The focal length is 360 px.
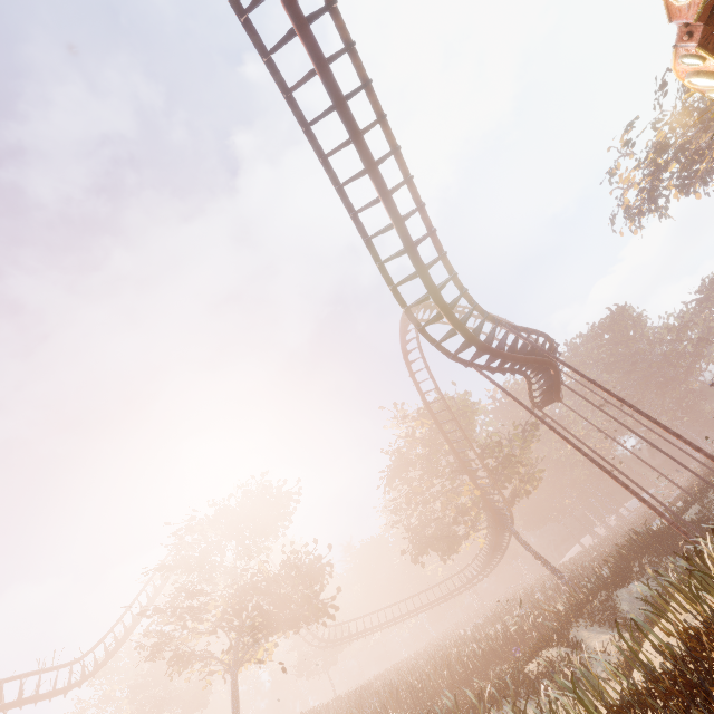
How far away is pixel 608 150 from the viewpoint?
3634cm

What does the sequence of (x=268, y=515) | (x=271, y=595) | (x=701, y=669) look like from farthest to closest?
(x=268, y=515), (x=271, y=595), (x=701, y=669)

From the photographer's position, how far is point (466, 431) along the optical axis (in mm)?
34875

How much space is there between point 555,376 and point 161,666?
175 ft

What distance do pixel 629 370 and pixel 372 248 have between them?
8061 cm

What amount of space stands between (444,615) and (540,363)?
81813 mm

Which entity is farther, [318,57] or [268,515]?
[268,515]

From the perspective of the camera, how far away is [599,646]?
43.9ft

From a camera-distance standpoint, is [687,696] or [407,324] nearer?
[687,696]

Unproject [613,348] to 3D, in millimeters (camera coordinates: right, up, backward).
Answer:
(49038, 1603, -68375)

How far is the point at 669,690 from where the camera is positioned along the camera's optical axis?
4.44 m

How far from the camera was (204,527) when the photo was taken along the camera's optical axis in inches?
899

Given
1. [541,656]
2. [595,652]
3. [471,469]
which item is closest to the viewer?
[595,652]

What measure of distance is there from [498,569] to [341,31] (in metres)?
77.3

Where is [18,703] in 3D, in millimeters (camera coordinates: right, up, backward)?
(-21681, -22181, -22859)

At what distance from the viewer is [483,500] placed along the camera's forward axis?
2795 cm

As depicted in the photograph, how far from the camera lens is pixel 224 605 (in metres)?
19.5

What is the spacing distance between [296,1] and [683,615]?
54.2 ft

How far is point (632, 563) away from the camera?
1748 centimetres

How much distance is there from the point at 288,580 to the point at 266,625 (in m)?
2.39

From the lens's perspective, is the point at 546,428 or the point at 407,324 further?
the point at 546,428

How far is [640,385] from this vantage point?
203 feet

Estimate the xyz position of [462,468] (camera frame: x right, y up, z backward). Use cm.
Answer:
(837, -881, -2833)
